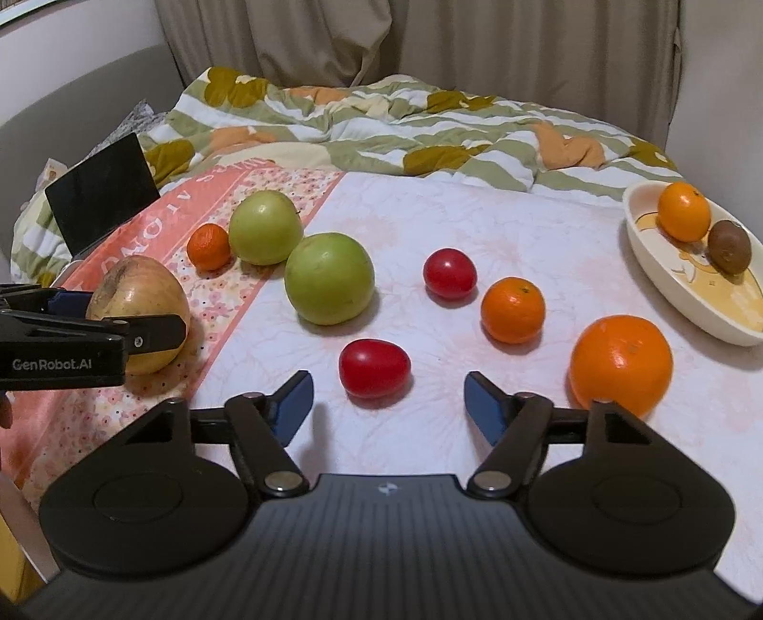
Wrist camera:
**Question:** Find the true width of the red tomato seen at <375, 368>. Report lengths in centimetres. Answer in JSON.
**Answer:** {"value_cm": 3}

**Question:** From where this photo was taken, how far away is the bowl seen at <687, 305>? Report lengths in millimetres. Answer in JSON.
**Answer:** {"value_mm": 172}

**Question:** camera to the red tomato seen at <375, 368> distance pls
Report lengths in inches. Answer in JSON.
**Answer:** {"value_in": 6}

